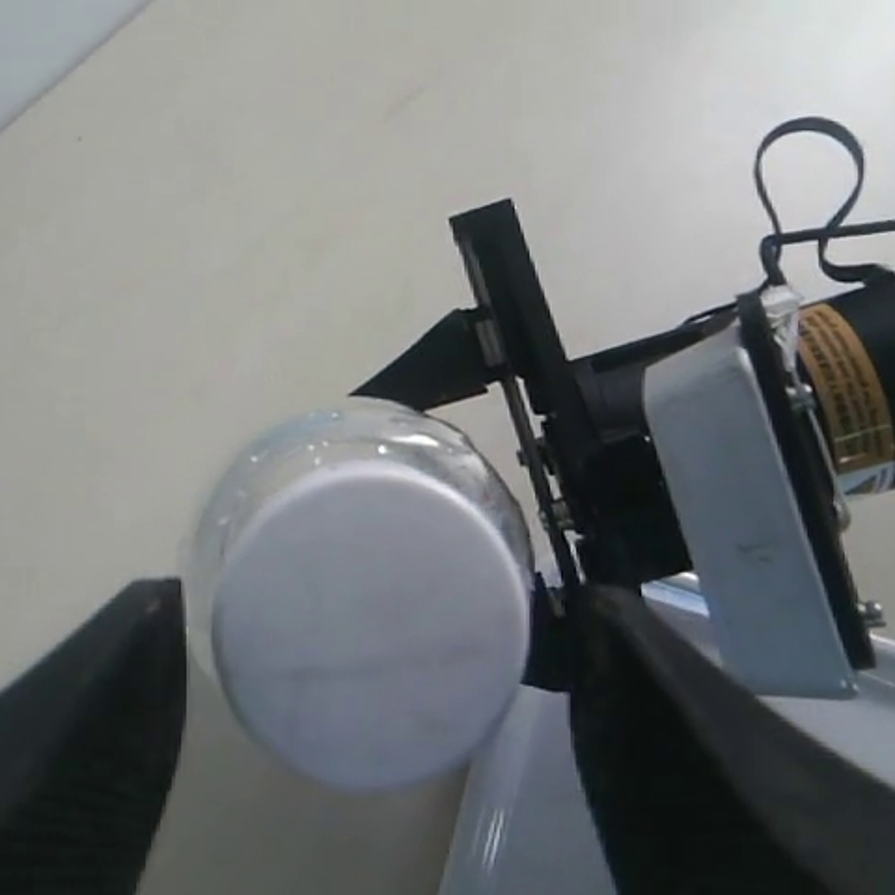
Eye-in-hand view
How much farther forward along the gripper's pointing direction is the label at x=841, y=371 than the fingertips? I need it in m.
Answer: 0.122 m
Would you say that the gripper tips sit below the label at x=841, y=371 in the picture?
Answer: Yes
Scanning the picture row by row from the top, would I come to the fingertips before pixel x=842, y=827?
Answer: Yes
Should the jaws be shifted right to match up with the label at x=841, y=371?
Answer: Yes
